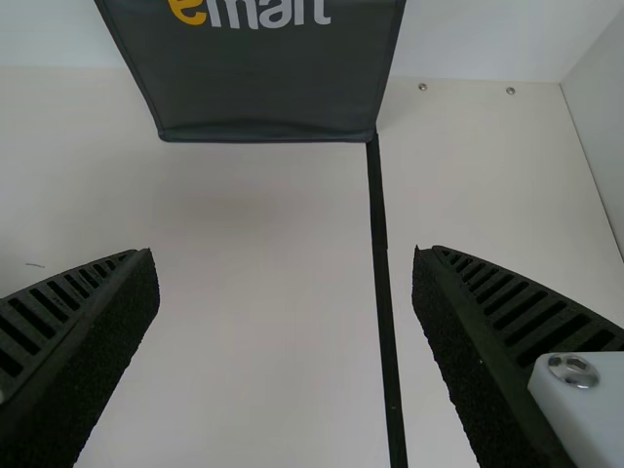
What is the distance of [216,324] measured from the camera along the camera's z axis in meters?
0.425

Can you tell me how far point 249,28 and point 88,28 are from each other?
1.018 ft

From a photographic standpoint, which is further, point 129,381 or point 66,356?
point 129,381

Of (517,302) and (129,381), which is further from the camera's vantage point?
(129,381)

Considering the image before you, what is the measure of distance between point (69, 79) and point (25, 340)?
637mm

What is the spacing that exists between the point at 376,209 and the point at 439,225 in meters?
0.082

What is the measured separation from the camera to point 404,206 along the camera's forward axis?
0.500 m

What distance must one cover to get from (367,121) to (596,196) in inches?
13.10

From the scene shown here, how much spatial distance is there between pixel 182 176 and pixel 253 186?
9.4 cm

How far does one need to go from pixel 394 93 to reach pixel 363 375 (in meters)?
0.412

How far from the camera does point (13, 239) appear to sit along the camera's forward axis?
0.458 metres

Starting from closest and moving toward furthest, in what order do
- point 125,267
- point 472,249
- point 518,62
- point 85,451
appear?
point 125,267 → point 85,451 → point 472,249 → point 518,62

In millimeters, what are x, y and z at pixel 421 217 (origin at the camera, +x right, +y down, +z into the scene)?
(140, -20, 493)

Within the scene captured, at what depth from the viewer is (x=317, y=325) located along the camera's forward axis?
43.0 cm

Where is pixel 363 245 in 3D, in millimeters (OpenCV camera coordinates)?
(62, 14, 474)

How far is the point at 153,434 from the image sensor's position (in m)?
0.377

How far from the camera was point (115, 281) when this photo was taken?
94 millimetres

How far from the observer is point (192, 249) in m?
0.462

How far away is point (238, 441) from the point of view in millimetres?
377

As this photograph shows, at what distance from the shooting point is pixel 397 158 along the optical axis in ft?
1.743

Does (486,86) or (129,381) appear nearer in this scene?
(129,381)

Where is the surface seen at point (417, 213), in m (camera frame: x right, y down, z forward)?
(0.136, -0.027, 0.497)

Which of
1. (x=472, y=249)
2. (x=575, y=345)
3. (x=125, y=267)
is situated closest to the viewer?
(x=575, y=345)
